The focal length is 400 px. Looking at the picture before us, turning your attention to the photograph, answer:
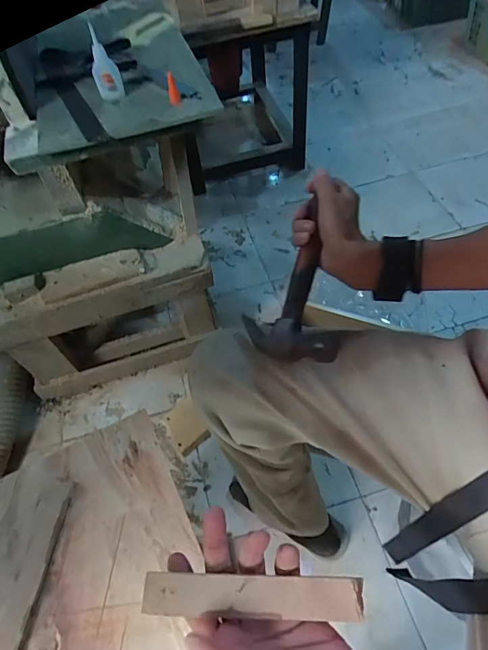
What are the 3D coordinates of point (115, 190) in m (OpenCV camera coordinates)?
(-0.252, -0.263, 0.783)

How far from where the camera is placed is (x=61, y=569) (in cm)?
40.3

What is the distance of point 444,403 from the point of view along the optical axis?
1.250 feet

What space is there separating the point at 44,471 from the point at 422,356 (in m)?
0.435

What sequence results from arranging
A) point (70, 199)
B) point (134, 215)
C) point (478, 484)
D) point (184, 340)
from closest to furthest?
point (478, 484) < point (70, 199) < point (134, 215) < point (184, 340)

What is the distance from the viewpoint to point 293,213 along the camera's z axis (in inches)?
51.04

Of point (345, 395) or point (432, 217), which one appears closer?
point (345, 395)

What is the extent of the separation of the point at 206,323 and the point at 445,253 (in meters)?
0.597

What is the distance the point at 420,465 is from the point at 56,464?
1.300 ft

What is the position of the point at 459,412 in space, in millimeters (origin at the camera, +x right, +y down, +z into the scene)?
(201, 82, 374)

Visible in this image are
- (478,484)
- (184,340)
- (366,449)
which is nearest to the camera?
(478,484)

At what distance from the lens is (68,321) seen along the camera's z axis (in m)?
0.761

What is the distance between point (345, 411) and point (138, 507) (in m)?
0.242

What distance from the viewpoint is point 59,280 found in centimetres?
73.9

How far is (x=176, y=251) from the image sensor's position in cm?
77.0

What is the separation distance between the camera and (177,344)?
0.942 meters

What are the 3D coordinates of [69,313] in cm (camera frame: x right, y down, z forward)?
(-32.4, -2.1, 74.5)

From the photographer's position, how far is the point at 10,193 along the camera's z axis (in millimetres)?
706

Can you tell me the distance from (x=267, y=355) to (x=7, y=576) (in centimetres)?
34.5

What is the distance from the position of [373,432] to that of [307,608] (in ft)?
0.615

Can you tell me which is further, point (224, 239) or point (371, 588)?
point (224, 239)

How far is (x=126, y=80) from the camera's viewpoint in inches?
22.90

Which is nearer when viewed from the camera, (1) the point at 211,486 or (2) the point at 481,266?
(2) the point at 481,266
